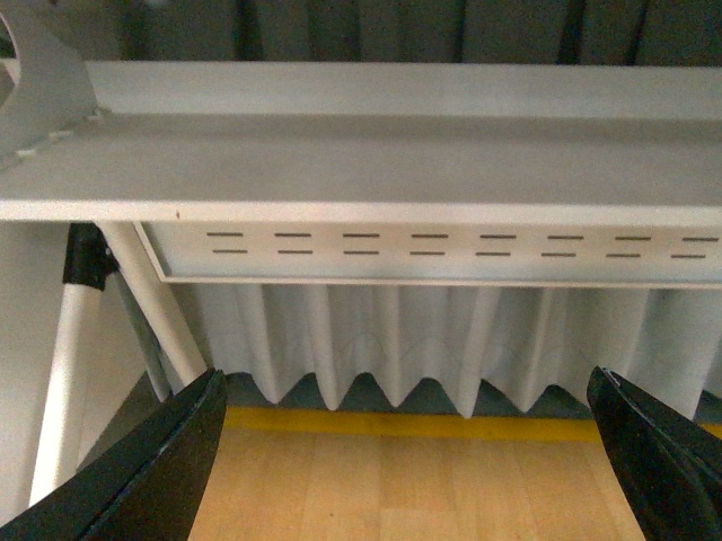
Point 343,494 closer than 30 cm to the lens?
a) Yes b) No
b)
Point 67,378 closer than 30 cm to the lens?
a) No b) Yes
a)
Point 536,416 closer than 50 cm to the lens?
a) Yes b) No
b)
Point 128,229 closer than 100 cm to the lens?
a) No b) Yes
b)
